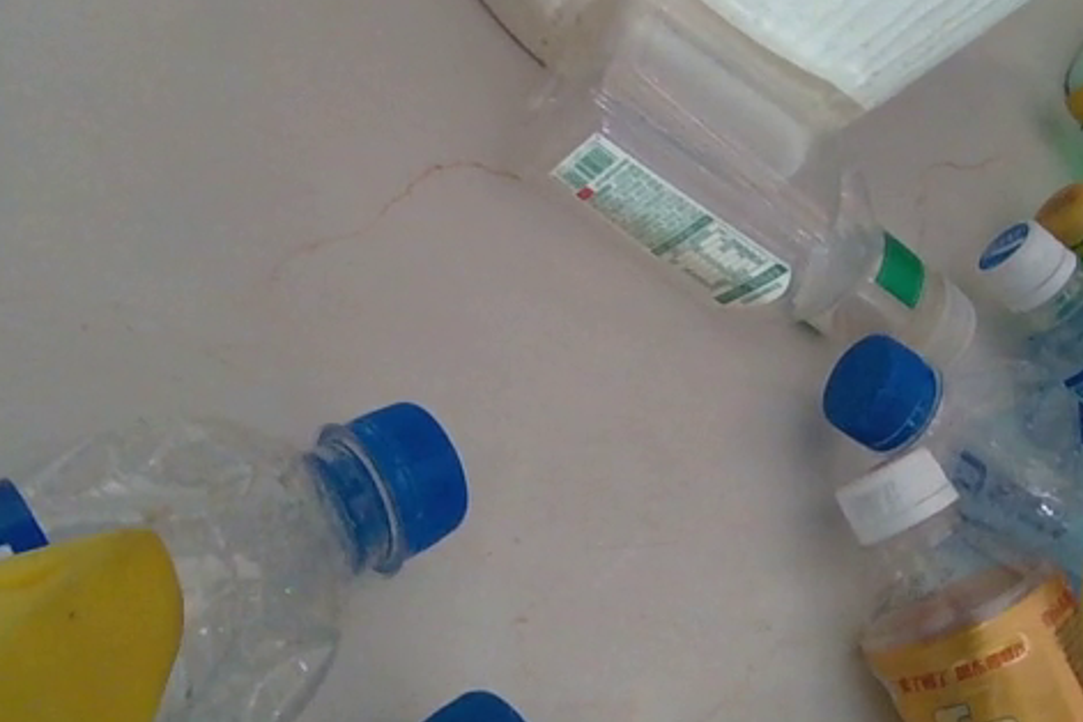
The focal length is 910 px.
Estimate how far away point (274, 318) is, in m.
0.222
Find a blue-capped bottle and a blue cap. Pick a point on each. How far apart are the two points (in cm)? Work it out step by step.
Blue-capped bottle: at (272, 527), depth ≈ 15.1 cm
Blue cap: at (879, 398), depth ≈ 26.5 cm
Difference across the image ≈ 13.5 cm
Depth difference = 26.5 - 15.1 = 11.4 cm
Total distance = sqrt(difference across the image^2 + depth difference^2) = sqrt(13.5^2 + 11.4^2) = 17.7 cm
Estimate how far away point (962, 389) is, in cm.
27.9
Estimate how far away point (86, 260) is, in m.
0.206
